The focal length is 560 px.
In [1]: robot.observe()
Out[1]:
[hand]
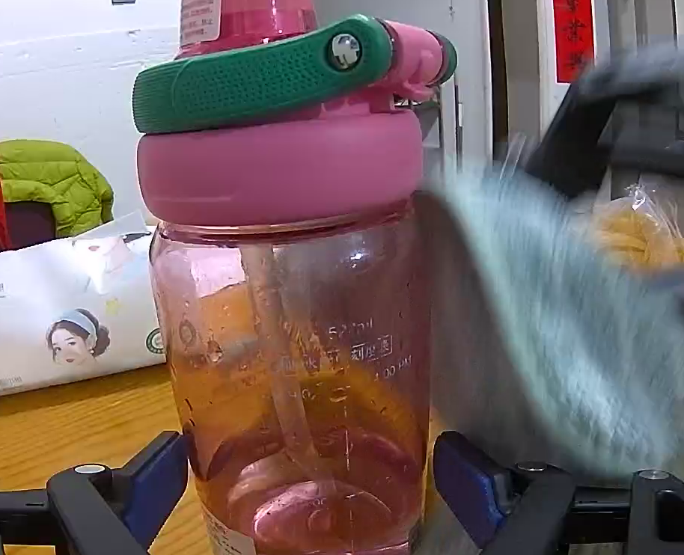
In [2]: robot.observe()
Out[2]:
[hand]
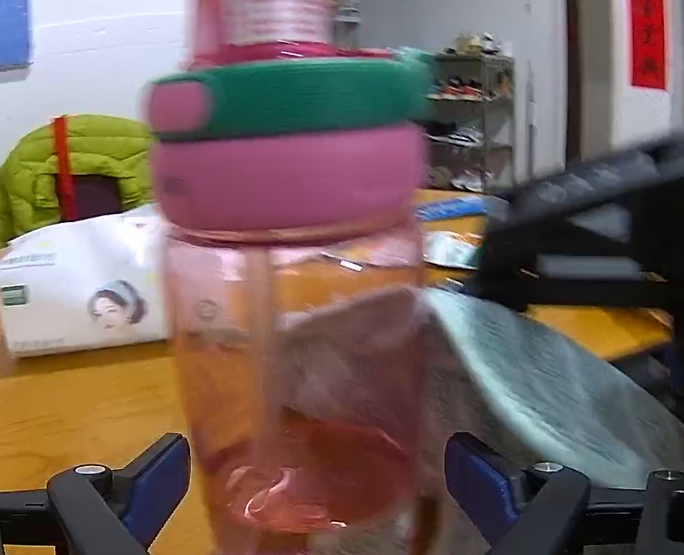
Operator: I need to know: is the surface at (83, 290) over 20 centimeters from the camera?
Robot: yes
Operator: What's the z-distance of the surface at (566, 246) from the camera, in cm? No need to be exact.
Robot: roughly 14 centimeters
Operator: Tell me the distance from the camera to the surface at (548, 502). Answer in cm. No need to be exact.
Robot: roughly 8 centimeters
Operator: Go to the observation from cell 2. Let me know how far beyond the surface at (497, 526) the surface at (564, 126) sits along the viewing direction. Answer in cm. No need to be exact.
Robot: roughly 265 centimeters
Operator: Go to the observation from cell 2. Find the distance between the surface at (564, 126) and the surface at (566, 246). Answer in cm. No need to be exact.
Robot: roughly 295 centimeters
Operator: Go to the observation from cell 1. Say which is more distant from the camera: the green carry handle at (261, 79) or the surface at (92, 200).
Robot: the surface at (92, 200)
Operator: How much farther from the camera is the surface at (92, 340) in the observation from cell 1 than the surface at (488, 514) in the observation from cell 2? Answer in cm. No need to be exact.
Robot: 21 centimeters
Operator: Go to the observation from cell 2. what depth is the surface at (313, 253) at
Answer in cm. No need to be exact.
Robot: roughly 11 centimeters
